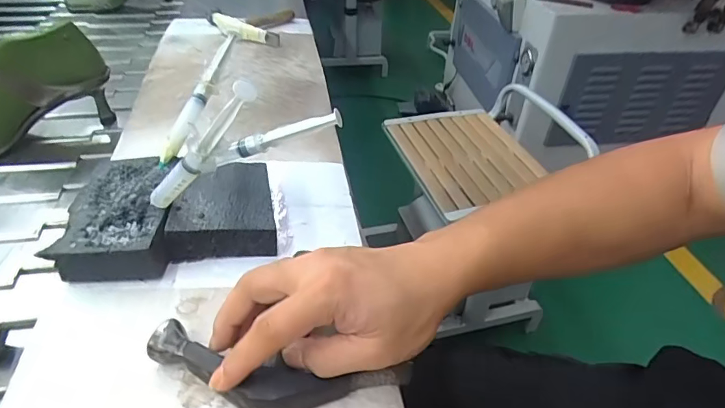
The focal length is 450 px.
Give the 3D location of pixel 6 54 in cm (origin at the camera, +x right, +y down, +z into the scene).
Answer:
(-41.5, -17.5, 53.0)

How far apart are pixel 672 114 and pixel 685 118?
0.211ft

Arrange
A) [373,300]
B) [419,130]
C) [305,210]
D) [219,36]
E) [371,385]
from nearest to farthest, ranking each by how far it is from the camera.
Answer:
1. [373,300]
2. [371,385]
3. [305,210]
4. [219,36]
5. [419,130]

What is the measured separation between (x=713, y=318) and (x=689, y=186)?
1.260m

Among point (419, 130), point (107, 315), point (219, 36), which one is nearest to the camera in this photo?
point (107, 315)

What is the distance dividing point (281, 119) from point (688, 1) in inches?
51.55

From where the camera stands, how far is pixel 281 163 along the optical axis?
1.636ft

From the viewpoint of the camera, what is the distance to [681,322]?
4.306 feet

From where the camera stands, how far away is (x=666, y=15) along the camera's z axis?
1.264 meters

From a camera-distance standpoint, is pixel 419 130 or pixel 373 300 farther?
pixel 419 130

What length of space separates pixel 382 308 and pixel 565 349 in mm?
1277

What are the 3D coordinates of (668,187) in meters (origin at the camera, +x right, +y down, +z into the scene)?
(0.237, -0.013, 0.351)

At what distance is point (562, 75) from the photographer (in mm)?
1304

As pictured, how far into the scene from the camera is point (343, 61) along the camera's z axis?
2270 millimetres

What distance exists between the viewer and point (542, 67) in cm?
129.0

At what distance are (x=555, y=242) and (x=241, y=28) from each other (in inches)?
24.44

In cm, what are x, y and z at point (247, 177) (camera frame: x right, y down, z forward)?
(-10.8, -2.5, 42.5)

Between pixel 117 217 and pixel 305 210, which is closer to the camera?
pixel 117 217

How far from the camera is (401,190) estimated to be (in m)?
1.421

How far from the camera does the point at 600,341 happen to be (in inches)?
52.93

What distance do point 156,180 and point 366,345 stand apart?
0.256 meters

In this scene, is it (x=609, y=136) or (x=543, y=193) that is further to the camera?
(x=609, y=136)

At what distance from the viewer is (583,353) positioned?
134.0 cm
